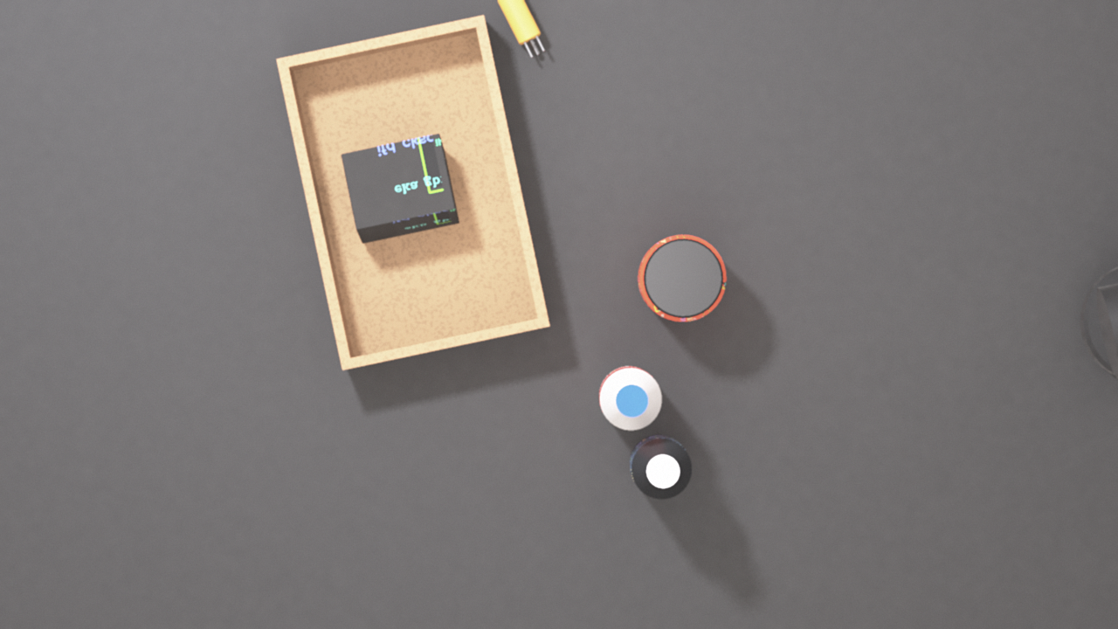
[request] is the camera less than 2 m away from the box at (400,189)
[reply] no
[request] Depth estimate for the charger at (521,23), please. Use m.
[reply] 4.0 m
[request] Please tell me the depth of the bottle at (630,398) as seen from the camera. Use m.
[reply] 3.9 m
[request] depth from camera for the jar at (682,278)
Use m.
[reply] 4.0 m
[request] distance from camera to the spot at (362,291) (m)?
[reply] 4.1 m
[request] How far does the spot at (871,603) lie from the point of view of this shot (m)?
[reply] 4.1 m
